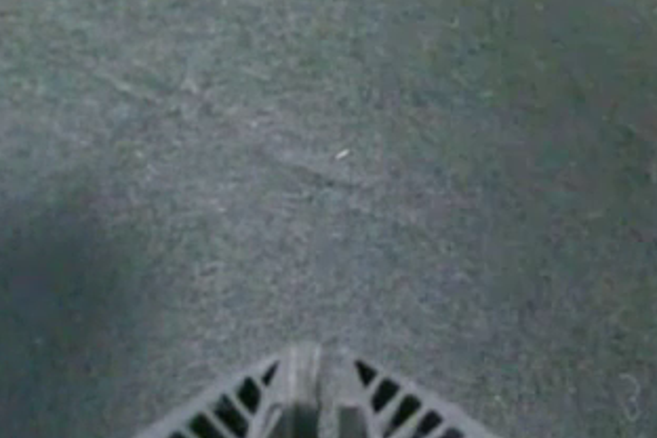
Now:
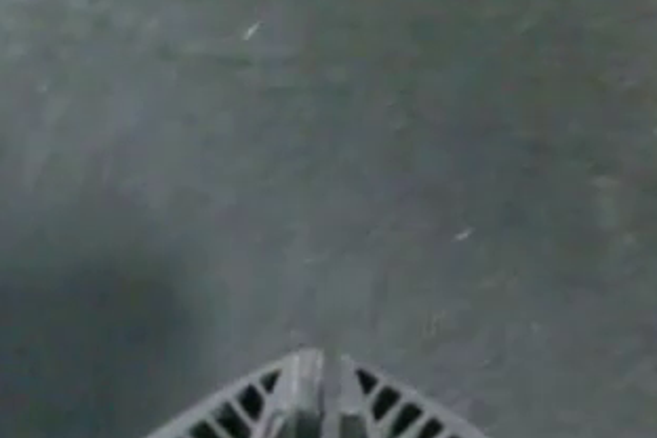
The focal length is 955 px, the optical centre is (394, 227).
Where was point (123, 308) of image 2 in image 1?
[166, 386]
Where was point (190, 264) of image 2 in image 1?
[239, 358]
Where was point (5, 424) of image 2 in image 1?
out of view
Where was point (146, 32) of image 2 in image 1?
[248, 128]
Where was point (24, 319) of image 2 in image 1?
[69, 372]
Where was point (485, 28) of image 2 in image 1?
[552, 206]
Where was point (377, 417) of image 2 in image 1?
on the gripper
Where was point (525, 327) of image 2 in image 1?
out of view
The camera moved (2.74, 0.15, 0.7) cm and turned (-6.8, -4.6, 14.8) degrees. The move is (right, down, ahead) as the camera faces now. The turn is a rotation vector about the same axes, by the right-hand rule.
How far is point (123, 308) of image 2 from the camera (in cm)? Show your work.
In image 1: (166, 386)
Lens distortion: small
With the camera's turn undone = (166, 386) rotated by (6.8, 4.6, -14.8) degrees = (280, 312)
Parallax in x = 280 - 123 = 157 px
Pixels from centre = 280 - 394 = -114 px
Depth = (focal length · move right - pixels from centre · move ahead) / parallax = (955 · 2.74 - (-114) · 0.7) / 157 = (2616.7 - (-79.8)) / 157 = 2696.5 / 157 = 17.2 cm
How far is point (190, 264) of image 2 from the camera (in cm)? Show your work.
In image 1: (239, 358)
Lens distortion: small
With the camera's turn undone = (239, 358) rotated by (6.8, 4.6, -14.8) degrees = (341, 269)
Parallax in x = 341 - 190 = 151 px
Pixels from centre = 341 - 394 = -53 px
Depth = (focal length · move right - pixels from centre · move ahead) / parallax = (955 · 2.74 - (-53) · 0.7) / 151 = (2616.7 - (-37.1)) / 151 = 2653.8 / 151 = 17.6 cm
